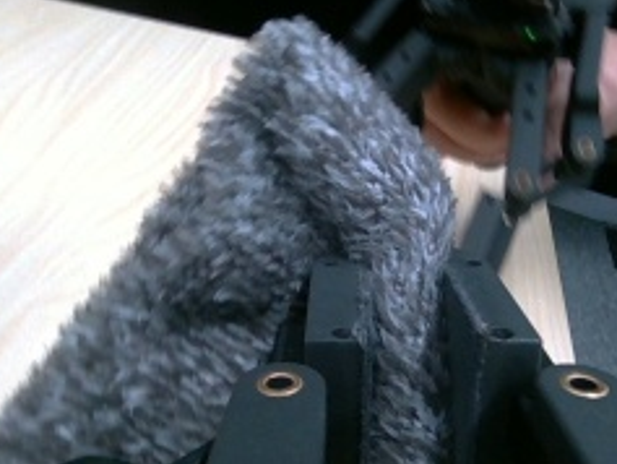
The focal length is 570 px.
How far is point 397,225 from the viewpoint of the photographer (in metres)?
0.089

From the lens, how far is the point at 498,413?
0.241 feet

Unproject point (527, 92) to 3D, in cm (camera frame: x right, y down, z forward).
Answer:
(7.1, -4.5, 18.1)

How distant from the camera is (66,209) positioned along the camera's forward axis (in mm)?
314

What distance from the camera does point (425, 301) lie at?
0.291 feet

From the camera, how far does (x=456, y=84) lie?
0.229 m

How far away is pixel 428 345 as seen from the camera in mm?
87

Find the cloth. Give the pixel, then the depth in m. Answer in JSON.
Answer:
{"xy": [316, 178], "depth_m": 0.092}

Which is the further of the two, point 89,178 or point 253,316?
point 89,178

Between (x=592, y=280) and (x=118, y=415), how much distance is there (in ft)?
4.708

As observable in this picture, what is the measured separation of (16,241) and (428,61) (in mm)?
218

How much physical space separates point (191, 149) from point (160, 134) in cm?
2.7

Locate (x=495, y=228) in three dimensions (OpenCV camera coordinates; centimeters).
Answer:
(5.6, -0.1, 16.6)

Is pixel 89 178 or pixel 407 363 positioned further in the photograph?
pixel 89 178

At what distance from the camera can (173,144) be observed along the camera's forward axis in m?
0.375

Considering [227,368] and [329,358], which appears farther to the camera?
[227,368]

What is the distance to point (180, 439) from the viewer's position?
9.4cm
